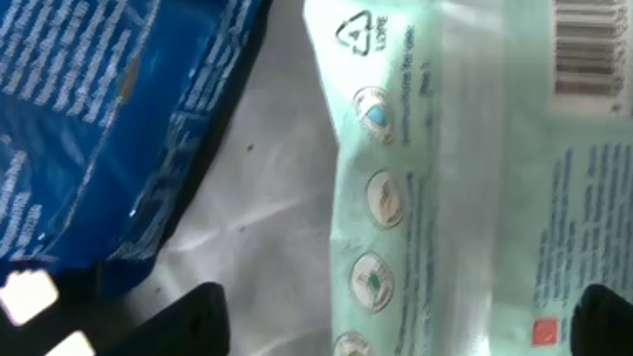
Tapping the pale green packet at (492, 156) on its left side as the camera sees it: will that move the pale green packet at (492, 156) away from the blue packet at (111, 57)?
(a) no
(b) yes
(b) yes

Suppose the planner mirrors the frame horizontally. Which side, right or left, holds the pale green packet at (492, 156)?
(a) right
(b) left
(b) left

